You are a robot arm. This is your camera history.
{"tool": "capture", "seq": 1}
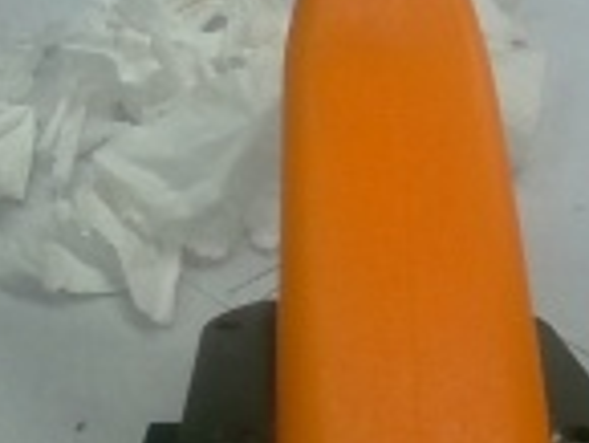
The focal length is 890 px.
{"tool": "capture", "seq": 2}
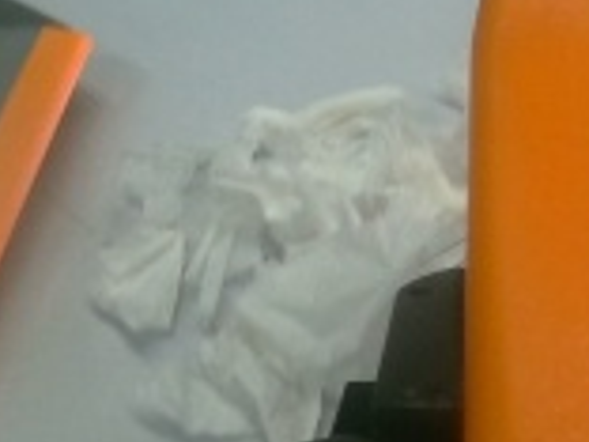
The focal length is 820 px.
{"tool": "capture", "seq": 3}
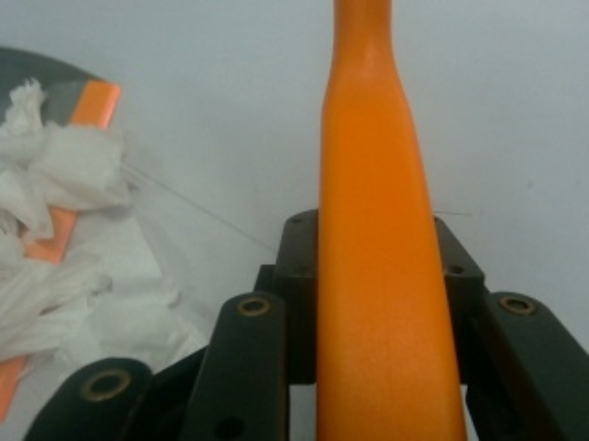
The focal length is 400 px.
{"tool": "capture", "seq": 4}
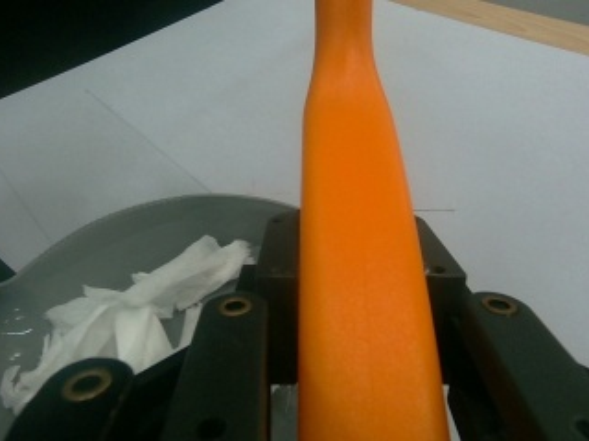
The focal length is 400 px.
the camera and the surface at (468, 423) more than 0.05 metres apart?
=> yes
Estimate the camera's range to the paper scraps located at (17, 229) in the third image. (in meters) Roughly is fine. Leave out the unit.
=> 0.18
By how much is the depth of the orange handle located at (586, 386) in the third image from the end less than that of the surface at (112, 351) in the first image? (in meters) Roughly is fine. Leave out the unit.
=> 0.15
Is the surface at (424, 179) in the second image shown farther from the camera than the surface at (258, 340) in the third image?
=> yes
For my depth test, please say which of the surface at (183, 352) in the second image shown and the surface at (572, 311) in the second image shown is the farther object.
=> surface at (183, 352) in the second image shown
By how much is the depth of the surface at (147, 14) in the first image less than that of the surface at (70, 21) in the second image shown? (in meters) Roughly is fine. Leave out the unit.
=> 0.12
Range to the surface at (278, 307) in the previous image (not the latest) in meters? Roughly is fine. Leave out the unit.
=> 0.07
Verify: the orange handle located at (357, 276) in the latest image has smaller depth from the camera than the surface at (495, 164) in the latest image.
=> yes
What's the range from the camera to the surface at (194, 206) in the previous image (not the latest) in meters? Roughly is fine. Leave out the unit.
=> 0.18
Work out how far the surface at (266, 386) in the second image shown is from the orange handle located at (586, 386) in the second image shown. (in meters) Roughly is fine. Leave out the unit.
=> 0.16
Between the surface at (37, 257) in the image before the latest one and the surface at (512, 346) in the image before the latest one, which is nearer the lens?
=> surface at (512, 346) in the image before the latest one
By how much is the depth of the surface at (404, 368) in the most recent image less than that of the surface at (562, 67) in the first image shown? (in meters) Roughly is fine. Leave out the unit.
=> 0.22
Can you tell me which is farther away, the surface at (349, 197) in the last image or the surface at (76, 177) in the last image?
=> surface at (76, 177) in the last image
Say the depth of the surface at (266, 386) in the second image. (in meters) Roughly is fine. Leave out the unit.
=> 0.22
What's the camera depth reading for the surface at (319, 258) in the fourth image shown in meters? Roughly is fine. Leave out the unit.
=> 0.08
